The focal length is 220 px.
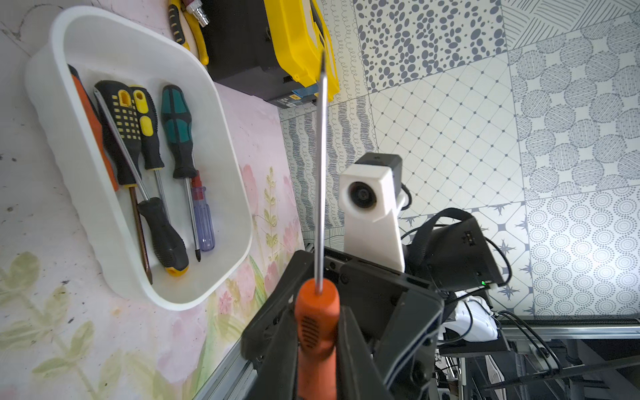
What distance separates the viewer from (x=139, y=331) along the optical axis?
224mm

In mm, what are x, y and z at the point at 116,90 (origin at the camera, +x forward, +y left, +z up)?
(208, 185, 91)

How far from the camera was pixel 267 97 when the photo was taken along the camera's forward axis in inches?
21.19

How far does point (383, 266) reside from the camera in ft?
0.587

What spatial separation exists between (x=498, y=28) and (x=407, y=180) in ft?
1.319

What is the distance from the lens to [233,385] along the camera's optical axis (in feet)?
1.072

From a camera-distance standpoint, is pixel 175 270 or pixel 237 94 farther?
pixel 237 94

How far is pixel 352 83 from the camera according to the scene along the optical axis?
66.4cm

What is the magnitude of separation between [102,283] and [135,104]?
0.164m

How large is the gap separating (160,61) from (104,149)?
4.28 inches

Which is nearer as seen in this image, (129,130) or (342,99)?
(129,130)

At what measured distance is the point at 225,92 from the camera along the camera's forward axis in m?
0.423

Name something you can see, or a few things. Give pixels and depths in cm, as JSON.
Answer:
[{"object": "storage box", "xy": [225, 146], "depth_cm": 30.4}, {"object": "screwdriver", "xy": [316, 312], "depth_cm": 8.0}]

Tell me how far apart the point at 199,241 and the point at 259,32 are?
293 millimetres

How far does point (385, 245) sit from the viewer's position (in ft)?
0.562

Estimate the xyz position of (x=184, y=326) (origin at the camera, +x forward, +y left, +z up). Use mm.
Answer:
(272, 159, -150)

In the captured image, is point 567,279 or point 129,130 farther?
point 567,279

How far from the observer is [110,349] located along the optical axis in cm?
20.0
